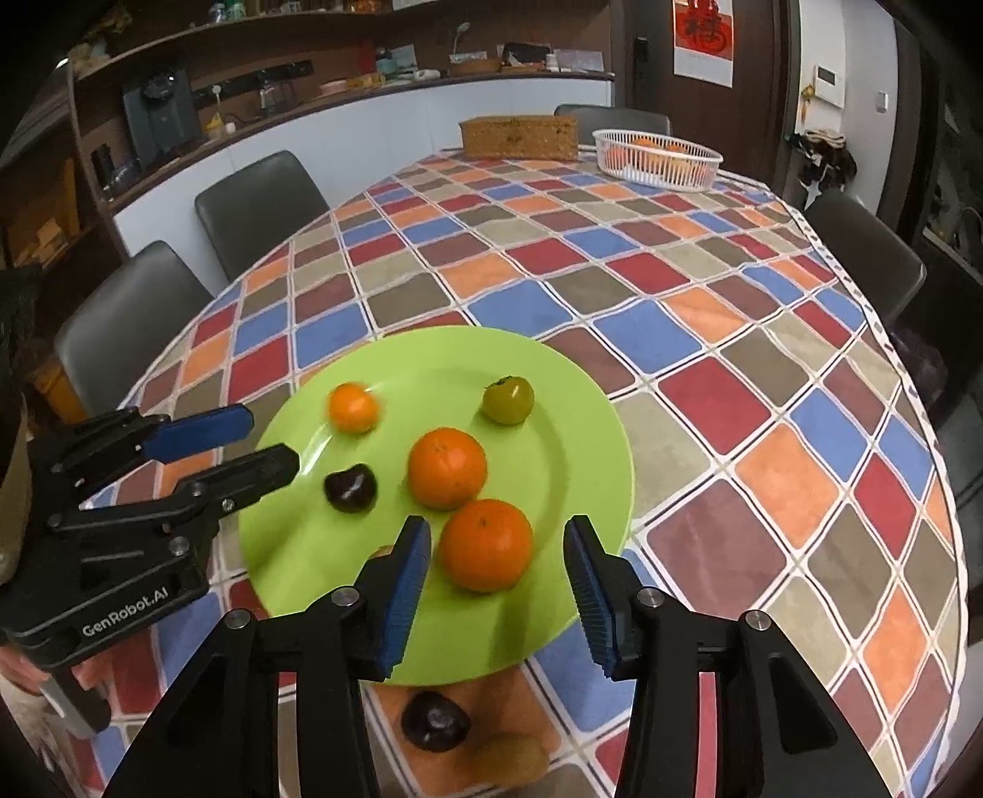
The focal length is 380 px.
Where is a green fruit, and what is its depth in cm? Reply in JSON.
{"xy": [507, 402], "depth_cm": 20.6}
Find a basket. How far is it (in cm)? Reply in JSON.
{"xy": [650, 159], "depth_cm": 51.9}
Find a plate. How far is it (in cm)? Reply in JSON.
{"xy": [564, 464], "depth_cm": 19.4}
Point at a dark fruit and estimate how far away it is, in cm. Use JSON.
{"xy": [435, 724], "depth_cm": 11.2}
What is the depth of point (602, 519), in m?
0.167
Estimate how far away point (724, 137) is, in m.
1.357
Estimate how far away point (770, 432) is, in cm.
20.8
